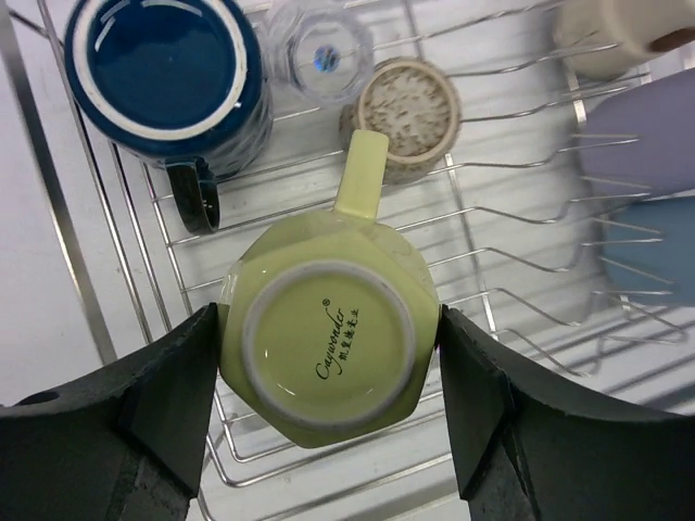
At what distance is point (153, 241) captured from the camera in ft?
0.941

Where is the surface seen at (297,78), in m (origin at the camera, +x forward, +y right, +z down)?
(0.212, -0.029, -0.093)

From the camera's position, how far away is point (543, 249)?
33.2 centimetres

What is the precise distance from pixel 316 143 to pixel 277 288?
0.680 feet

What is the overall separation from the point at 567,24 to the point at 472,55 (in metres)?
0.065

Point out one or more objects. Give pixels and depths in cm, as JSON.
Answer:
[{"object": "speckled cup", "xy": [407, 109], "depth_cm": 24.3}, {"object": "yellow-green faceted ceramic cup", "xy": [327, 370], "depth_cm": 12.0}]

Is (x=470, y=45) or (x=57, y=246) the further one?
(x=470, y=45)

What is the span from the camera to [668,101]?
0.780 feet

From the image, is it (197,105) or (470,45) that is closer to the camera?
(197,105)

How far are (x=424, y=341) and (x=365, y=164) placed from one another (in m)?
0.071

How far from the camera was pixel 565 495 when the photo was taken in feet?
0.209

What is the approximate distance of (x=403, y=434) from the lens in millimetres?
320

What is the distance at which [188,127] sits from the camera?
18.5 cm

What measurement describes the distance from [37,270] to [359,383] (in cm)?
26.3

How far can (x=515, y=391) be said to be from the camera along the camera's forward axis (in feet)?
0.256

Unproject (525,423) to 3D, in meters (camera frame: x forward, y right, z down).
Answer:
(0.073, 0.030, 0.028)

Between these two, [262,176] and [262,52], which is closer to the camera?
[262,52]

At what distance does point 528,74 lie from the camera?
324 mm
